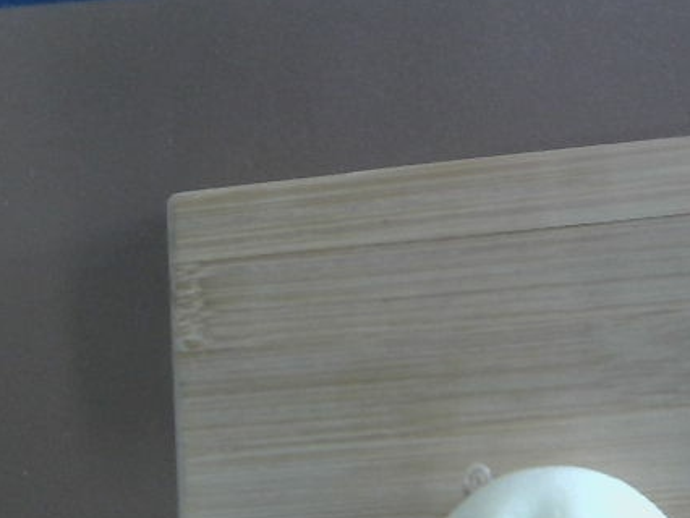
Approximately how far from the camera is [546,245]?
184 millimetres

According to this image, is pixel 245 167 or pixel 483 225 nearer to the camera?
pixel 483 225

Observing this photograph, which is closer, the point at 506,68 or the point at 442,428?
the point at 442,428

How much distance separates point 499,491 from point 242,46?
0.467 feet

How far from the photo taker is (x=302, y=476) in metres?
0.191

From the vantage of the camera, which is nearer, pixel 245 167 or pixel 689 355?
pixel 689 355

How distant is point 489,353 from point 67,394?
0.122m

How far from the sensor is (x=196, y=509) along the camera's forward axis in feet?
0.640

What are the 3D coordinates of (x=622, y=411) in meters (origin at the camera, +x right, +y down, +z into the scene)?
(0.067, 0.037, 0.177)

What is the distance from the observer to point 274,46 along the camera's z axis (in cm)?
21.9

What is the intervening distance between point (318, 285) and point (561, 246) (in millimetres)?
62

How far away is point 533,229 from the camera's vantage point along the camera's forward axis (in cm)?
18.5

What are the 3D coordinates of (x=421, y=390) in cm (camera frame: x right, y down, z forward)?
(1.9, 3.3, 18.7)

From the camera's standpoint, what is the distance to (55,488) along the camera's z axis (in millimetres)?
222

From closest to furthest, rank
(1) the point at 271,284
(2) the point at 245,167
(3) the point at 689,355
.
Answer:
(3) the point at 689,355 → (1) the point at 271,284 → (2) the point at 245,167

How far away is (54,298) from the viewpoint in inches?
8.90

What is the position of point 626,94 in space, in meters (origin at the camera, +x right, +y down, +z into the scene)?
(0.077, -0.045, 0.199)

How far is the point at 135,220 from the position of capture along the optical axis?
0.223 m

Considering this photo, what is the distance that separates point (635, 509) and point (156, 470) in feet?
0.420

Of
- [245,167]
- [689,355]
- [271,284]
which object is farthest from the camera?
[245,167]

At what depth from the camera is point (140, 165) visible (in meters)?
0.224

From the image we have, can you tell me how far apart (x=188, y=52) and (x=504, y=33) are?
0.093m

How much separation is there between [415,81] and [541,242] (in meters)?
0.061
